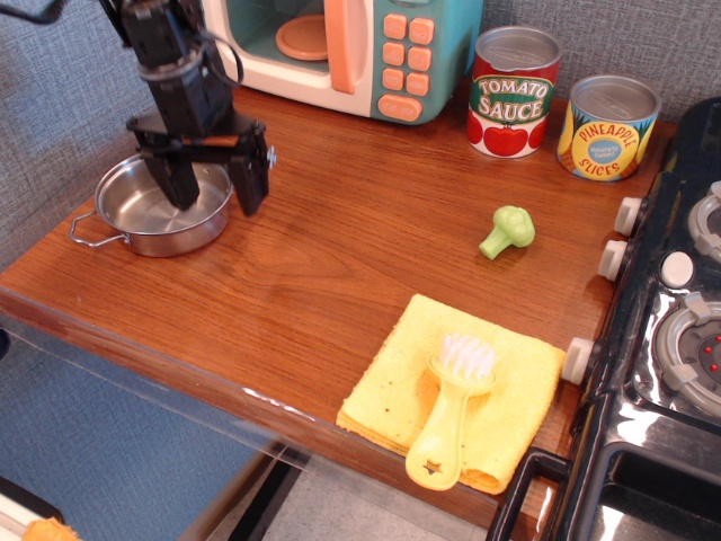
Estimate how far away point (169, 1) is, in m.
0.389
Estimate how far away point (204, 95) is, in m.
0.429
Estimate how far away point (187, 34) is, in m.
0.405
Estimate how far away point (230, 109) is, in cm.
45.0
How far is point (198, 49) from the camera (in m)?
0.418
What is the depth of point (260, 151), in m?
0.439
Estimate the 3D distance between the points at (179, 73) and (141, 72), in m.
0.025
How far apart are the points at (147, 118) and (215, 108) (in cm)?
5.3
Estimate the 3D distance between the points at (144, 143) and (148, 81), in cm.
7.1
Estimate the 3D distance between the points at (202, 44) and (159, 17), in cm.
4.4
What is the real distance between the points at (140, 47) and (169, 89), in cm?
2.9
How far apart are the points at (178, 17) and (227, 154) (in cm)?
8.9
